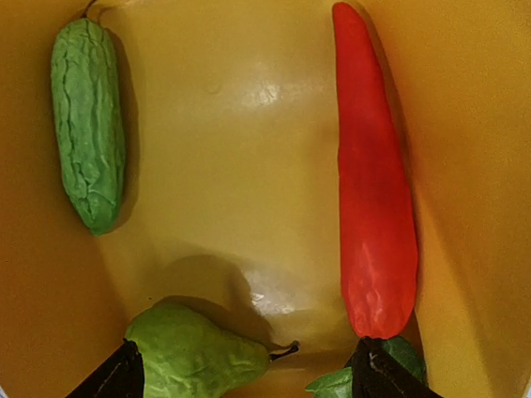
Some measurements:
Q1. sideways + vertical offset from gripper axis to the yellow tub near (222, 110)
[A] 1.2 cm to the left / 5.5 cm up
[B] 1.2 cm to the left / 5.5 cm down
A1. A

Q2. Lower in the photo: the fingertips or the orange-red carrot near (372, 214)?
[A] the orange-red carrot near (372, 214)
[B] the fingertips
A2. B

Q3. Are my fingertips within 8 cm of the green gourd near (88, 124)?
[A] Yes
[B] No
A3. B

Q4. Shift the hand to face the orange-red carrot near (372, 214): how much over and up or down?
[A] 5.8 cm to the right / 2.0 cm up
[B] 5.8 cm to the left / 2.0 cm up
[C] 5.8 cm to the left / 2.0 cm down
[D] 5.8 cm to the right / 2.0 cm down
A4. A

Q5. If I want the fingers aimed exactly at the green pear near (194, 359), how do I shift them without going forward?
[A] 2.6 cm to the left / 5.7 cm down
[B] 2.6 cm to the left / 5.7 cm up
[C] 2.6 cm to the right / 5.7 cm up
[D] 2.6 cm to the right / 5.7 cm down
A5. A

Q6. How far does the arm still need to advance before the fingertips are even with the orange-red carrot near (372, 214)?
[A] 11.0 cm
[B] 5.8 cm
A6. B

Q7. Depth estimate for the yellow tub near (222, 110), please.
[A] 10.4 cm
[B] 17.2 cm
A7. B

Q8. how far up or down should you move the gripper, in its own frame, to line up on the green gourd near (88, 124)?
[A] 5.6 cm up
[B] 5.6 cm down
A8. A

